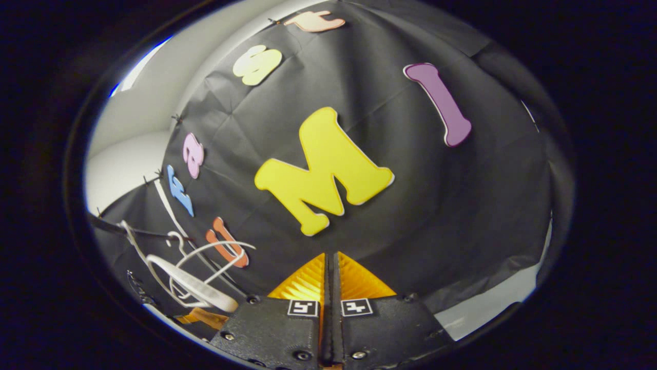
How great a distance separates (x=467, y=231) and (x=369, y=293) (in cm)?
52.9

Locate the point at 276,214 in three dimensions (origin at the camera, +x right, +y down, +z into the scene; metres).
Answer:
(-0.175, 0.095, 0.516)

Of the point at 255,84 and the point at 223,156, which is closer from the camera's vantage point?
the point at 255,84

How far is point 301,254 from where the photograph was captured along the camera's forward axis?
20.79 inches

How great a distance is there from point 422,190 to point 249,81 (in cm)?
71.7

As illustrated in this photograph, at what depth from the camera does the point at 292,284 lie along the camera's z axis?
92 millimetres

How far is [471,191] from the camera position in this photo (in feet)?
1.18

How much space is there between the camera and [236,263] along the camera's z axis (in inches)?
26.32

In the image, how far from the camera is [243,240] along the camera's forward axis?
0.59 metres

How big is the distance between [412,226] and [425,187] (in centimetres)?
13.1

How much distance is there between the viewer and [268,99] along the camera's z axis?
1.456ft

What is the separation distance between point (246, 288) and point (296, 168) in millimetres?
890

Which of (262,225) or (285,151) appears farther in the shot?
(262,225)

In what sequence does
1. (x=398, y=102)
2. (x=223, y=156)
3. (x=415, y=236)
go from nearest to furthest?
1. (x=398, y=102)
2. (x=415, y=236)
3. (x=223, y=156)

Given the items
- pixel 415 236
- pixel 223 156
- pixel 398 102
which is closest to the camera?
pixel 398 102

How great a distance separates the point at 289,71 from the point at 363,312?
636 millimetres

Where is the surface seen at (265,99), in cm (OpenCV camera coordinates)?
(-21.6, -34.0, 44.6)

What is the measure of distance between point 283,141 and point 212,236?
68.9cm

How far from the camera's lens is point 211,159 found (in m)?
0.56

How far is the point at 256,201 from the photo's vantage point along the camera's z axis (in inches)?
20.68

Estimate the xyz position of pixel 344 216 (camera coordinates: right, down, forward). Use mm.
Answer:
(42, 85, 452)

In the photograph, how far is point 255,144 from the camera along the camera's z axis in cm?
48.6

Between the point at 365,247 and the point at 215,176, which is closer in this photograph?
the point at 365,247
